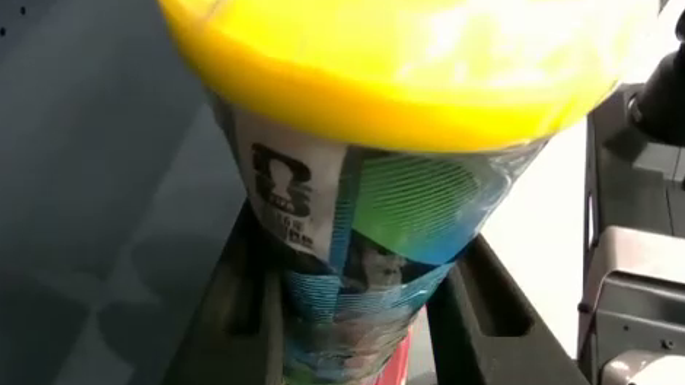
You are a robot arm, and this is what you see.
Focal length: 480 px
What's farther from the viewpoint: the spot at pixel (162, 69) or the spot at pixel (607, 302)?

the spot at pixel (607, 302)

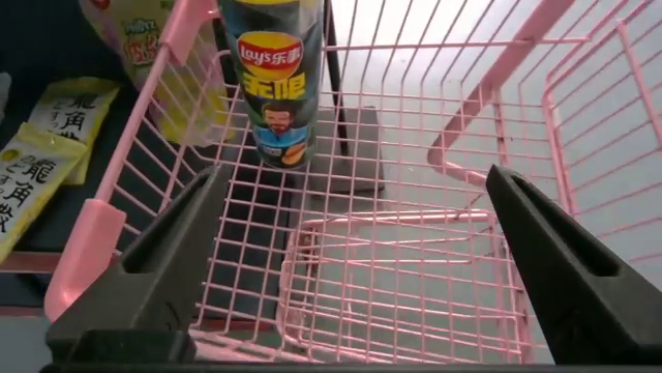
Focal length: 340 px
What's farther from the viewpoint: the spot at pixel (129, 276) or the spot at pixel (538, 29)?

the spot at pixel (538, 29)

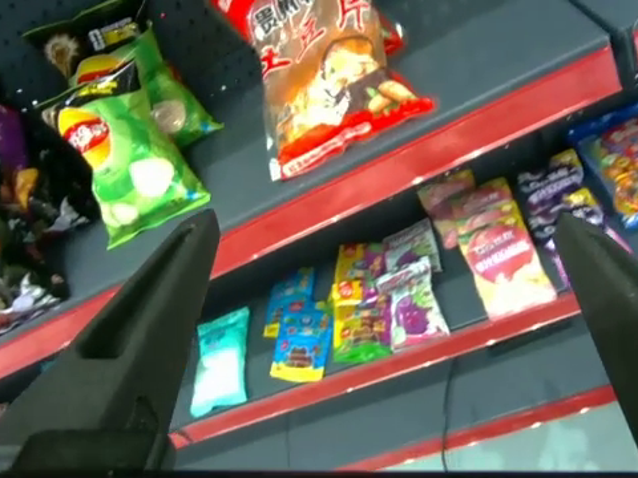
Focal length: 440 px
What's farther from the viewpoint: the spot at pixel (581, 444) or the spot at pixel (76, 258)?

the spot at pixel (581, 444)

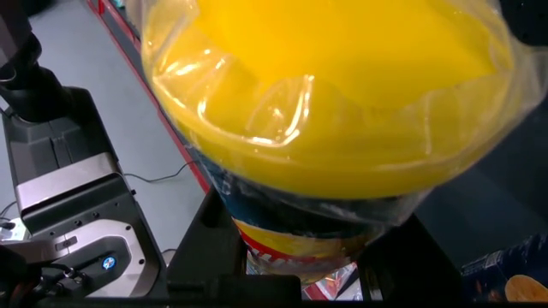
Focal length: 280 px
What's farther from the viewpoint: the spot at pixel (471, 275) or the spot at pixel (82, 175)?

the spot at pixel (82, 175)

